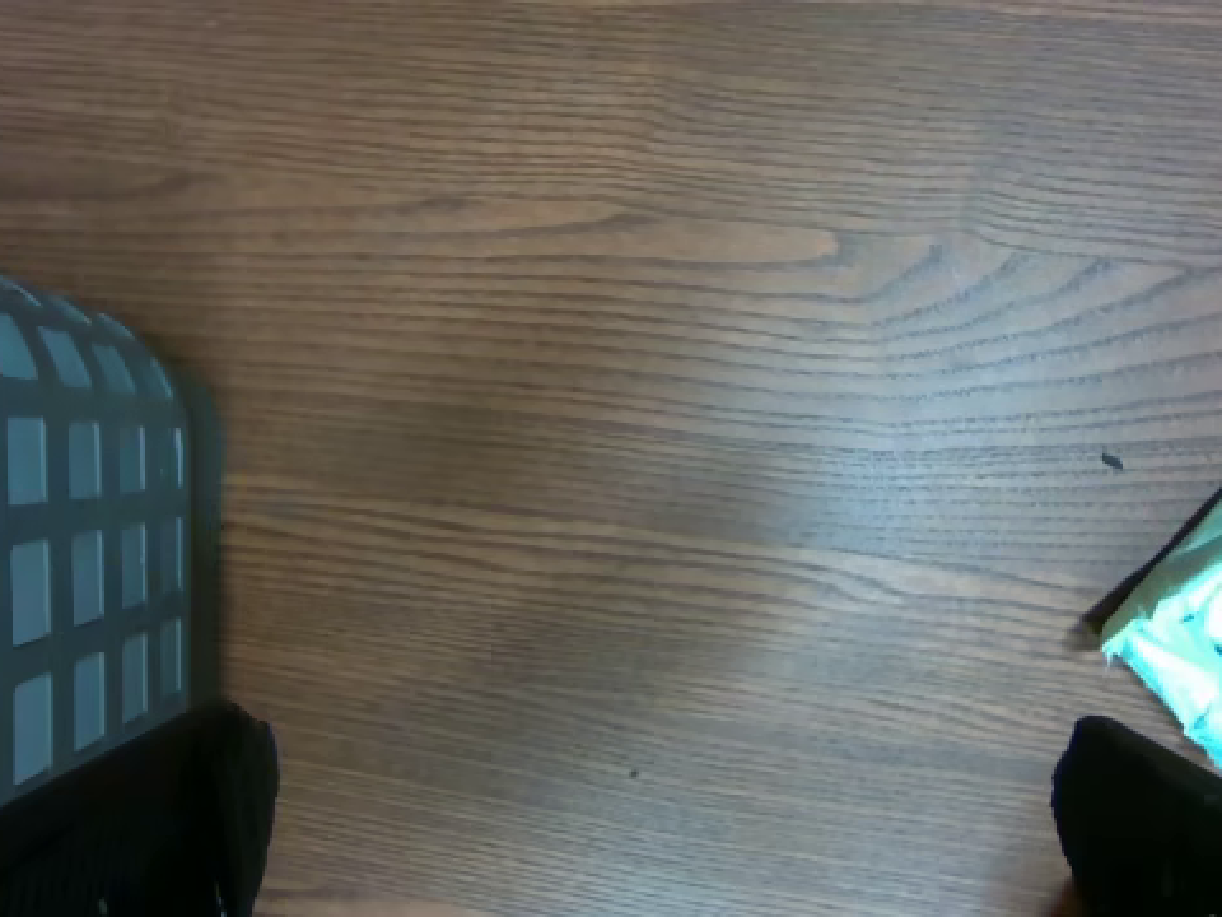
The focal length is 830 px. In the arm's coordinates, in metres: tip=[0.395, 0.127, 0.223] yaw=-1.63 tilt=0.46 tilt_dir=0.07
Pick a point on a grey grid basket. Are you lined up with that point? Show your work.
Grey grid basket: pixel (19, 589)
Where the gripper would land: (693, 548)
Gap right in the image ≈ -0.167 m
Gap up in the image ≈ 0.000 m
Image right, in the arm's axes = (cos(yaw), sin(yaw)) = (cos(-1.63), sin(-1.63)) = (-0.059, -0.998)
Image up, in the arm's axes = (-sin(yaw), cos(yaw)) = (0.998, -0.059)
Move = gap right × image right + gap up × image up = -0.167 × (-0.059, -0.998) + 0.000 × (0.998, -0.059) = (0.010, 0.167) m
Goal = tip + move = (0.395, 0.127) + (0.010, 0.167) = (0.405, 0.294) m
Distance to move = √(0.010² + 0.167²) = 0.167 m
Lined up (within 0.02 m)? 0.167 ≥ 0.02, so no
